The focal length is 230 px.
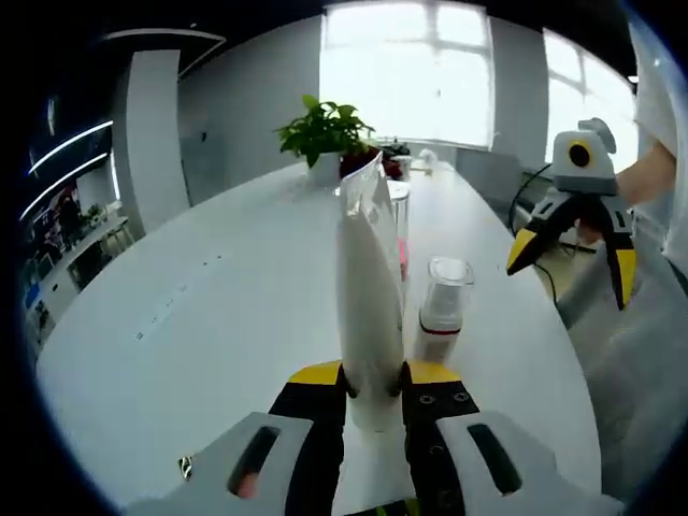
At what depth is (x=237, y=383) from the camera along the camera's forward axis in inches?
7.04

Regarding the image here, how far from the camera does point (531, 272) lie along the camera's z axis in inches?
12.85

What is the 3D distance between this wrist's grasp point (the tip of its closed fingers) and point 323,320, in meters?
0.14

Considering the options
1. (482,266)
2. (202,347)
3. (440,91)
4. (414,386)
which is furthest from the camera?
(440,91)

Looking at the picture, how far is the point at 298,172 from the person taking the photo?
1.18 metres

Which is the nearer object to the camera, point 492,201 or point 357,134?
point 357,134

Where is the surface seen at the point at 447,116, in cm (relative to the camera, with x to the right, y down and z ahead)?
(77.8, -140.5, 172.8)

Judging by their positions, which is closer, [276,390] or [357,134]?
[276,390]

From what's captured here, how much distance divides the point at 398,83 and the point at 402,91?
101 mm

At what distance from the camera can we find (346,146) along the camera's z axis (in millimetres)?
802

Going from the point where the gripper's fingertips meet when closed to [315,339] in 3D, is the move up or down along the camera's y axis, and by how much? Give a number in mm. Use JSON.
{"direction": "down", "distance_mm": 31}

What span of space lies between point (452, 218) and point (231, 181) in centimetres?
273.3

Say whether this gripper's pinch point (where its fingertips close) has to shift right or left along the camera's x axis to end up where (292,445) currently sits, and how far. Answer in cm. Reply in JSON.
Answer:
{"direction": "left", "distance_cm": 1.8}

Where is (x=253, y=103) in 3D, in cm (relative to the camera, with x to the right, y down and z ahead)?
(-123.8, -176.7, 180.5)

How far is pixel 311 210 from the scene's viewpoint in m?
0.59

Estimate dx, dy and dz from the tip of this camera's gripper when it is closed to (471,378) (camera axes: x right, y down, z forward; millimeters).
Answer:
(105, 61, 60)

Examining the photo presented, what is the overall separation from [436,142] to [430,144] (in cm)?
8.5

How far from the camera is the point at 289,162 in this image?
2.17 m

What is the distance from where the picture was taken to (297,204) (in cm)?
64.2

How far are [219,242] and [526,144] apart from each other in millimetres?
2516

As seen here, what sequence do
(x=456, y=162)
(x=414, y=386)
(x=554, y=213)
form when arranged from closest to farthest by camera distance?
(x=414, y=386) < (x=554, y=213) < (x=456, y=162)

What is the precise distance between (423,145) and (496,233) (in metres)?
1.76

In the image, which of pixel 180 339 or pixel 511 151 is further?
pixel 511 151

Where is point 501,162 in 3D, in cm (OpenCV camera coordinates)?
(87.1, -65.3, 116.7)

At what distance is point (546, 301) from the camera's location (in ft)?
0.86

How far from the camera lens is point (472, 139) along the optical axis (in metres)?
1.80

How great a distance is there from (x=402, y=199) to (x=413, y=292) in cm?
20.0
